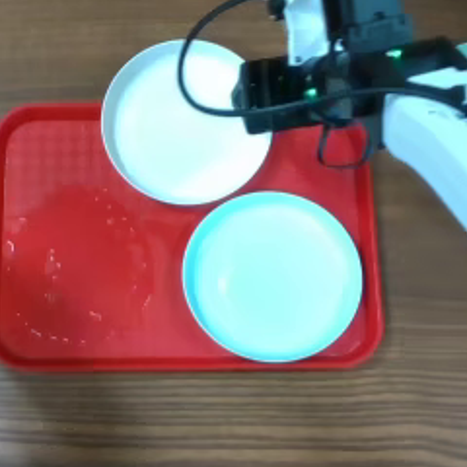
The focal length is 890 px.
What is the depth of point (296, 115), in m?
0.814
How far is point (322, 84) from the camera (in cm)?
76.5
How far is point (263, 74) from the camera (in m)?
0.809
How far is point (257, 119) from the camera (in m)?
0.830
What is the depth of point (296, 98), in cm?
80.7
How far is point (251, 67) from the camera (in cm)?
81.4
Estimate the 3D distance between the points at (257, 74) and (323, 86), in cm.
7.8
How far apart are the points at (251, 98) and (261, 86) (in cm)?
1.4
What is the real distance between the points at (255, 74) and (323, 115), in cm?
7.6
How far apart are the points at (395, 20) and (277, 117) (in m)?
0.149
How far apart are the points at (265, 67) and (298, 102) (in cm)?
4.4
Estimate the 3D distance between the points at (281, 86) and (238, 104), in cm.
9.0
